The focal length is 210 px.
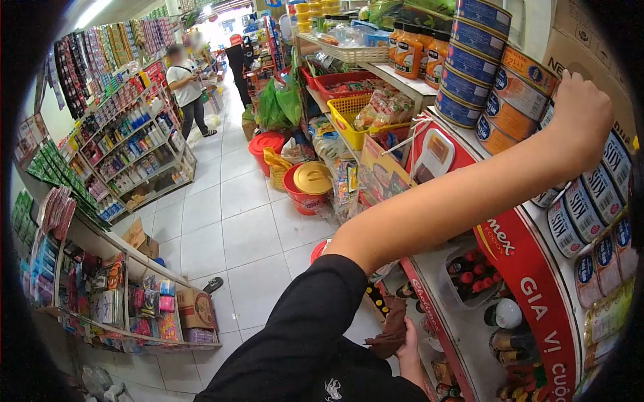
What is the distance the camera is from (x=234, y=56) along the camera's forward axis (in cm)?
189.4

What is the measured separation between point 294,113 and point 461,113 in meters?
1.29

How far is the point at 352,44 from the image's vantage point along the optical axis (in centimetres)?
39.6

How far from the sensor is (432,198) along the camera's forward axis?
5.41 inches

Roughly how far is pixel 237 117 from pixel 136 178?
1.83 meters

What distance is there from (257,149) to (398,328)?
168.8 cm

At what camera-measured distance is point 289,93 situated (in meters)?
1.20

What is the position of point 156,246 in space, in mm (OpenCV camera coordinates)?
(-1731, 448, 1506)

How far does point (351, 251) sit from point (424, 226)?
68mm

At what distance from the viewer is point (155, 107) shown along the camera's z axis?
132.9 cm

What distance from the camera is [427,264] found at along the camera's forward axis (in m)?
0.51

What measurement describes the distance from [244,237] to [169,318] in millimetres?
925

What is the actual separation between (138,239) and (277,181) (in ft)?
4.52

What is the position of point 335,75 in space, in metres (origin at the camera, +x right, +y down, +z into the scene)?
(0.033, -0.743, 1.058)

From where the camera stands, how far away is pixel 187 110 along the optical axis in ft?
6.77

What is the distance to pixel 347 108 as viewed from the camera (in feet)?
2.90

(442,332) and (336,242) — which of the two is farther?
(442,332)

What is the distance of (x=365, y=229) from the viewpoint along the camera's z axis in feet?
0.60

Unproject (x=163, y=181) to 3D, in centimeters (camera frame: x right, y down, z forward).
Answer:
(-194.7, -24.6, 185.6)
